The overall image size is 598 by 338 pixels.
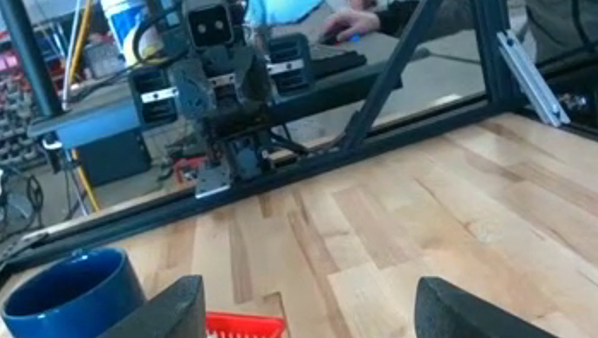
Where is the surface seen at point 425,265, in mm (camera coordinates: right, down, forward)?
(107, 82, 477)

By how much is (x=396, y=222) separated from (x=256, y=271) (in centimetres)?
14.9

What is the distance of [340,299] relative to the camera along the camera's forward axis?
1.508 feet

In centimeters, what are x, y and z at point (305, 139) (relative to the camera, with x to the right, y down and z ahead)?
(0.9, -4.4, 86.3)

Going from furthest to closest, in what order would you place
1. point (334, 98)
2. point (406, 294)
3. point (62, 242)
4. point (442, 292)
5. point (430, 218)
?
1. point (334, 98)
2. point (62, 242)
3. point (430, 218)
4. point (406, 294)
5. point (442, 292)

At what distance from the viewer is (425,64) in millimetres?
853

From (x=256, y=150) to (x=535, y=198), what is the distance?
383 millimetres

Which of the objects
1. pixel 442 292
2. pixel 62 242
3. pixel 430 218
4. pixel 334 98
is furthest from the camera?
pixel 334 98

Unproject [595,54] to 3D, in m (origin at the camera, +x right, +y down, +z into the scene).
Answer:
(0.426, -0.165, 0.839)

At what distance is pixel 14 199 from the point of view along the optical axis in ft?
10.93

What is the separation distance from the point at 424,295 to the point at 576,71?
79.7cm

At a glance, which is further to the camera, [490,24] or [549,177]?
[490,24]

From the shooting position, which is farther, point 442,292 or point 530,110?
point 530,110

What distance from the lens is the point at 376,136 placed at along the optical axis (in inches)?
31.00

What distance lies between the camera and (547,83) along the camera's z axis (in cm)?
76.7

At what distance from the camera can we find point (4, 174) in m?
3.23

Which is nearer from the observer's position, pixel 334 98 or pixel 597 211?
pixel 597 211

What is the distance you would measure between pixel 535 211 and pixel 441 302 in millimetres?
457

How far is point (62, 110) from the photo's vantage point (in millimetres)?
1032

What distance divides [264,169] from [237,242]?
206 mm

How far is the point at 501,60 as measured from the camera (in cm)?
79.3

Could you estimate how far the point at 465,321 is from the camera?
0.280ft

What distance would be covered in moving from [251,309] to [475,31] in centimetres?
50.9
